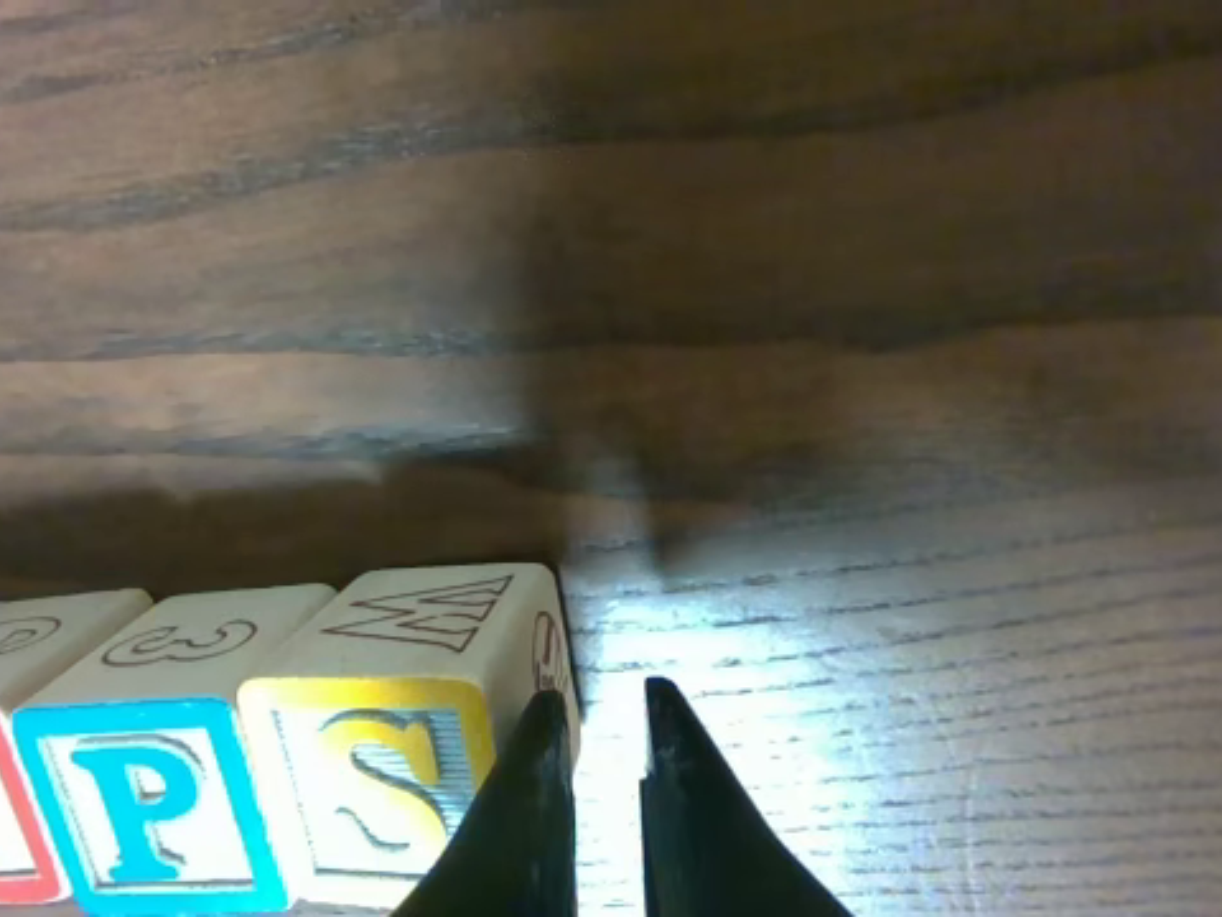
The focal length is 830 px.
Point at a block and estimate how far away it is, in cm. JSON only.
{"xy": [383, 704], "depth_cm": 8.9}
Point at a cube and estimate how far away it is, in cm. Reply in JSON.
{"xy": [128, 729], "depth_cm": 9.5}
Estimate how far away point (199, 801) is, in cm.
9.6
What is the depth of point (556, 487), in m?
0.11
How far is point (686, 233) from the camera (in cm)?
10.1
